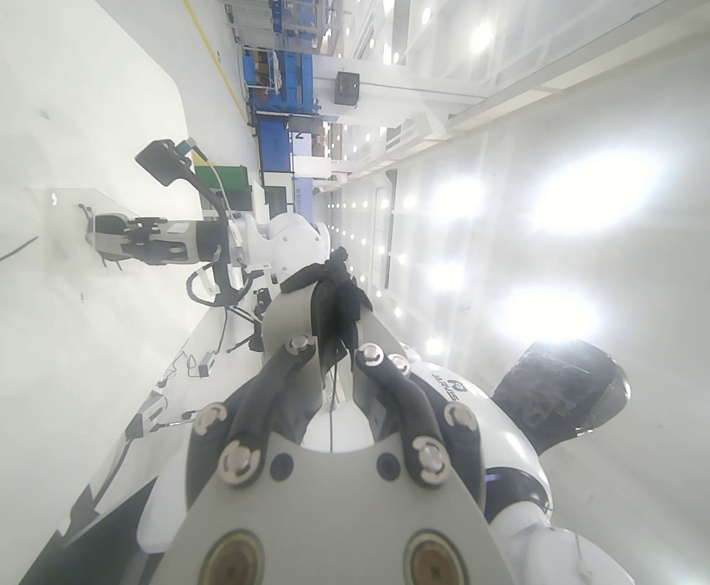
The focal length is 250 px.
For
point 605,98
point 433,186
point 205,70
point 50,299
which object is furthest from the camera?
point 433,186

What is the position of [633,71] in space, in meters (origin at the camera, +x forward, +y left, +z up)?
(1.895, -2.234, 1.680)

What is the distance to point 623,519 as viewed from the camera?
2.170 m

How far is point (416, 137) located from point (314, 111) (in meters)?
1.903

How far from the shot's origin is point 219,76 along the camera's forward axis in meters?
3.457

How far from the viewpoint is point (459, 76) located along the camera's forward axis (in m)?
3.643

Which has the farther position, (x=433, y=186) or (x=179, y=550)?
(x=433, y=186)

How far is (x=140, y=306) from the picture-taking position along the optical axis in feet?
1.311

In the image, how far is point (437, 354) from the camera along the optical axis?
15.039 ft

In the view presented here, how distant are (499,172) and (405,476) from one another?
390.6cm

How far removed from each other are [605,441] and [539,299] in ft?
4.693

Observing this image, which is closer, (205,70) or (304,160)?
(205,70)

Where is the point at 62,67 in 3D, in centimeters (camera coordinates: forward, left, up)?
(28.5, 32.1, 25.7)

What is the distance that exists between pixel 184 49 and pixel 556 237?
390.9cm

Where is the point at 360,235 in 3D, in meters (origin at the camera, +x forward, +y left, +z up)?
(6.986, -0.544, 1.559)

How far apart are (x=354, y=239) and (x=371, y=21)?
448.8 cm

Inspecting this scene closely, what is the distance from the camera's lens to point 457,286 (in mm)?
3893

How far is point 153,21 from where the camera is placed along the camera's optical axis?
1719 mm

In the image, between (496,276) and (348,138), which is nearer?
(496,276)

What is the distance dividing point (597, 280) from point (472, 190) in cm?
191.4

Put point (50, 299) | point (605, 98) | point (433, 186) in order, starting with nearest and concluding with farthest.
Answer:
point (50, 299) < point (605, 98) < point (433, 186)

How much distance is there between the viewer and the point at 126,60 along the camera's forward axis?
0.396m

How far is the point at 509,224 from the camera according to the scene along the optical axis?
286.7 cm
